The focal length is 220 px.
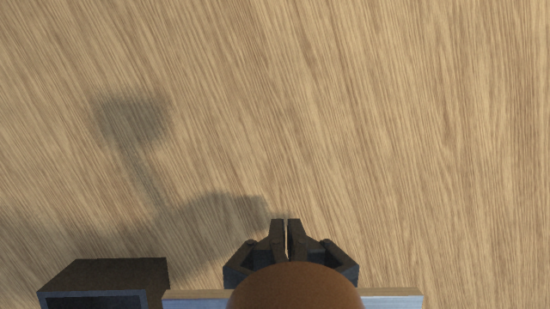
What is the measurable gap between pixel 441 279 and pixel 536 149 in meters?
0.18

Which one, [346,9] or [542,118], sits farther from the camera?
[542,118]

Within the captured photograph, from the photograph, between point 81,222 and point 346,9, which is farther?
point 81,222

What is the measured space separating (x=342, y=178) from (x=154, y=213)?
0.21 m

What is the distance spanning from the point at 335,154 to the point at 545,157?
0.23 meters

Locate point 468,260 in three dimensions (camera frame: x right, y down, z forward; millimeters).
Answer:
(239, 131, 274)

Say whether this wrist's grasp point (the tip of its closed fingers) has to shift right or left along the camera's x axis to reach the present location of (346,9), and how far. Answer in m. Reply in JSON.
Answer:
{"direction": "right", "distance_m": 0.058}

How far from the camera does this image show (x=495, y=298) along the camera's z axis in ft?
0.95

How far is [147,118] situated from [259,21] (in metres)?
0.14

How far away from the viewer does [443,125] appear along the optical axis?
23.2cm

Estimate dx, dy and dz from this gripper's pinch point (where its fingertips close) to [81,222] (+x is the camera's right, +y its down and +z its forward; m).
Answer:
(-0.223, 0.017, 0.081)

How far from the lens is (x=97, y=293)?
21.6 cm

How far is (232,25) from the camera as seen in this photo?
20.4cm

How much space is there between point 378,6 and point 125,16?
229 millimetres

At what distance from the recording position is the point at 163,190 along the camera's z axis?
241 mm

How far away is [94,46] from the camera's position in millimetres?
205

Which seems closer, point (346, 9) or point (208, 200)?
point (346, 9)

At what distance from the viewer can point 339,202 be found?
0.821ft

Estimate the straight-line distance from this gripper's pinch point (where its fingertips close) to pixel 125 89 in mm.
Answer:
200

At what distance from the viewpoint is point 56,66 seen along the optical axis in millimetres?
208

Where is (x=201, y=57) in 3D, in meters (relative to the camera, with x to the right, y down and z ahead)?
(-0.069, -0.091, 0.210)

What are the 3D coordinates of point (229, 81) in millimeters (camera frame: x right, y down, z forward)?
(-45, -71, 216)

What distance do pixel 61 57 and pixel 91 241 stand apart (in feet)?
0.64

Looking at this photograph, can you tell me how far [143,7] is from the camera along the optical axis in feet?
0.65

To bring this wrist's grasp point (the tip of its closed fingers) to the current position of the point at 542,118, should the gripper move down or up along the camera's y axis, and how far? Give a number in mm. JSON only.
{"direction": "up", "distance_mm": 97}
